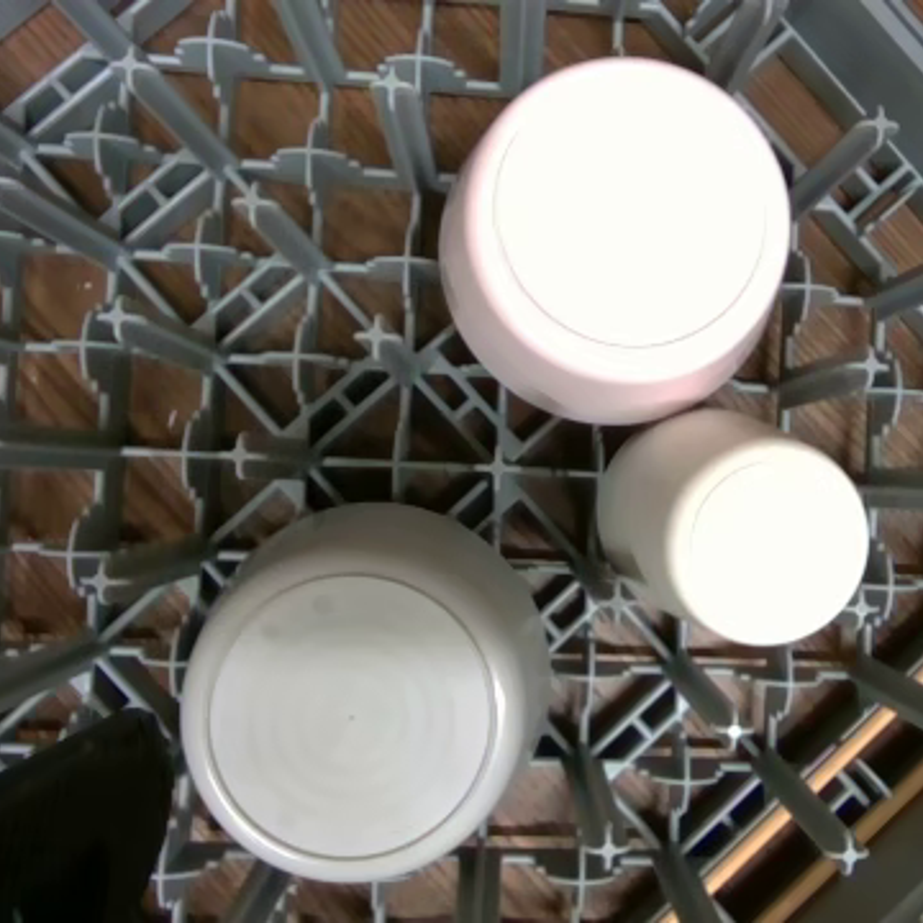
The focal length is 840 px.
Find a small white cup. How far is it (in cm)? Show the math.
Pixel: (731, 511)
Edges: (692, 617), (776, 430)
Apparent span = √((776 - 692)² + (617 - 430)²) = 205 px
Actual span ≈ 5.5 cm
Depth = focal length × actual span / apparent span = 840 × 5.5 / 205 = 22.5 cm
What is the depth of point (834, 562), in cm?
22.6
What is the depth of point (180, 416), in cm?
32.5
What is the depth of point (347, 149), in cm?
32.5
